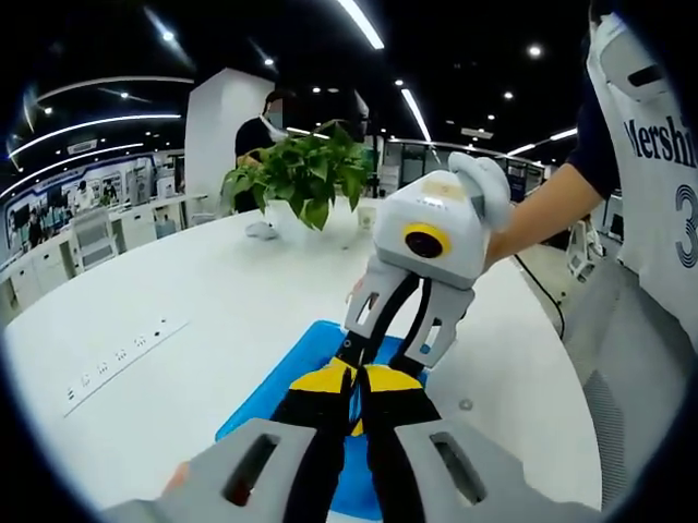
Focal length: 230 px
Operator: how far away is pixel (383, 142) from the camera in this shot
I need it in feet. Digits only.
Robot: 17.5
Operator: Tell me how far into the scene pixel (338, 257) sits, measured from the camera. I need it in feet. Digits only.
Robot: 1.8
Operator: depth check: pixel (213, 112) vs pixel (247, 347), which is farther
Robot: pixel (213, 112)
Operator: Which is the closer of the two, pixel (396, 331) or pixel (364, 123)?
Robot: pixel (396, 331)
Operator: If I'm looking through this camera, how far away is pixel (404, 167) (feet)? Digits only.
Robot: 18.0
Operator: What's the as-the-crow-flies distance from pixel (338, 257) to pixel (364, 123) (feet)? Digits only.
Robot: 5.4
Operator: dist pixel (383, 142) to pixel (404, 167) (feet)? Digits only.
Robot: 2.8
